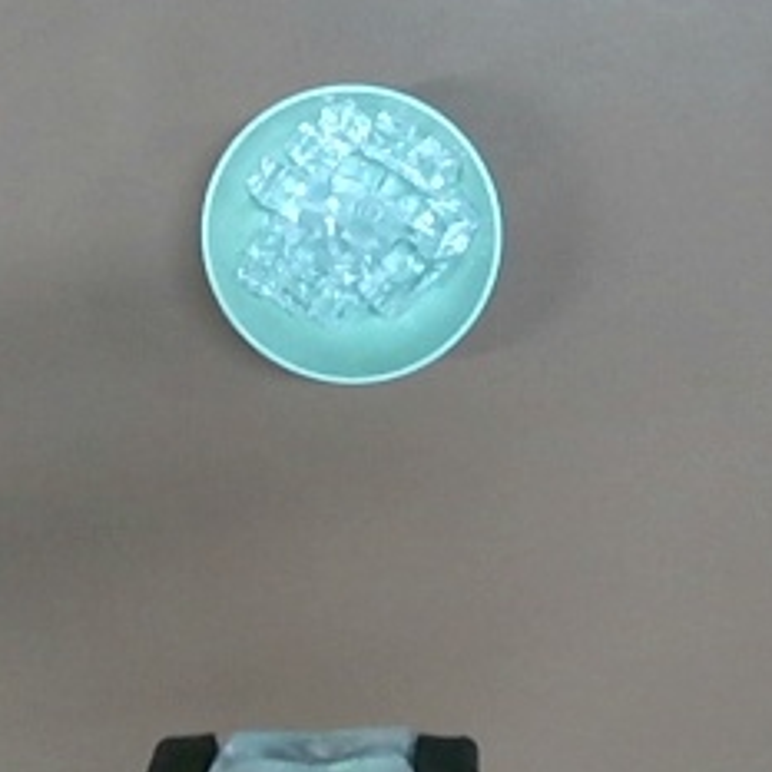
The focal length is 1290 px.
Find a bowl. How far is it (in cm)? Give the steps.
Pixel: (352, 236)
Edges: (200, 235), (501, 235)
Apparent span = 501 - 200 = 301 px
Physical span ~ 13.6 cm
Distance from the camera = focal length * physical span / apparent span = 1290 * 13.6 / 301 = 58.3 cm
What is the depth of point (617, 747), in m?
0.67
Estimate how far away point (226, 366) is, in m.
0.64
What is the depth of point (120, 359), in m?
0.64
